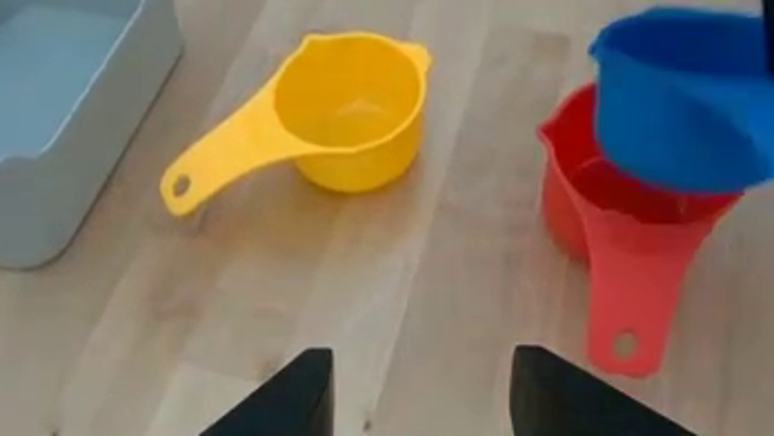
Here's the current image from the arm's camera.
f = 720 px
> Pick the one closer to the gripper's fingertips: the red cup at (630, 225) or the dark blue cup at (715, 125)?
the dark blue cup
> To head to the yellow measuring cup at (334, 114), should the red cup at (630, 225) move down or up in the image?
up
> Horizontally in the image, is the dark blue cup at (715, 125) on the left or the right of the yellow measuring cup at (334, 114)?
right
